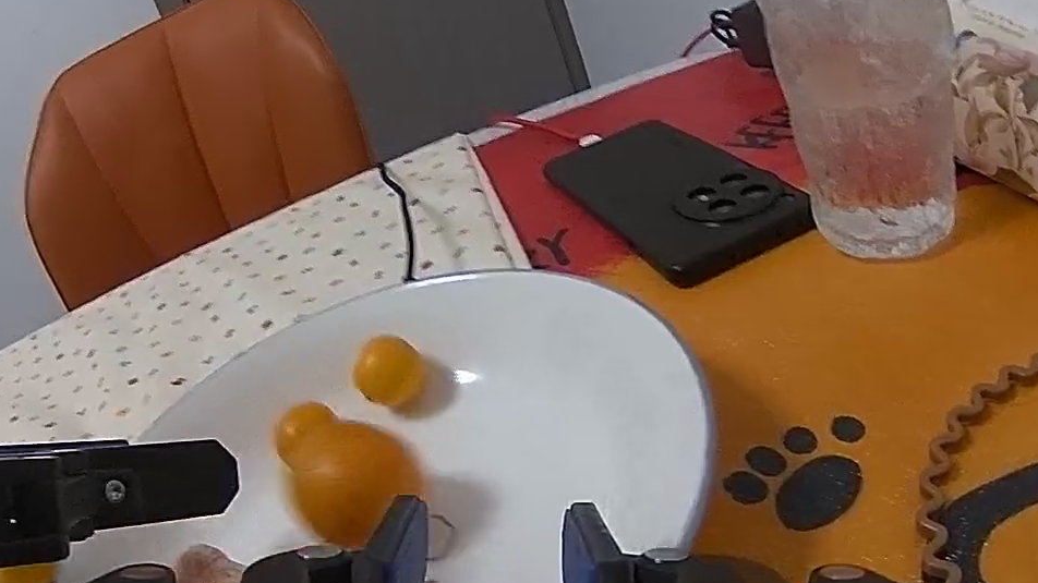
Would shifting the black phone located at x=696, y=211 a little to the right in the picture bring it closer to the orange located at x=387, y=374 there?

no

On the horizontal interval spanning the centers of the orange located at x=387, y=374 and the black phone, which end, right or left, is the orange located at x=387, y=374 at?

left

